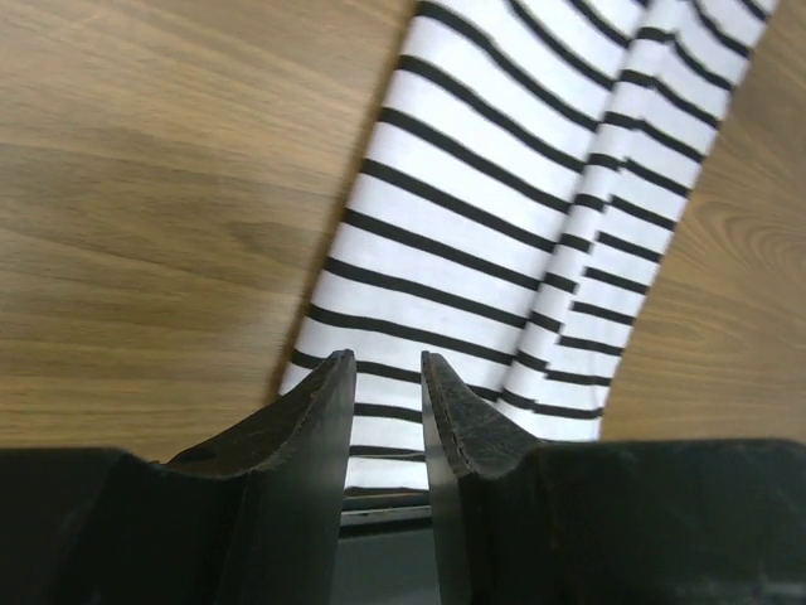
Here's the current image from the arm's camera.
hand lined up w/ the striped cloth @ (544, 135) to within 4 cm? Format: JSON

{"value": false}

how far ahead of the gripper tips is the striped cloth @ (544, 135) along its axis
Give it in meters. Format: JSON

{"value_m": 0.106}

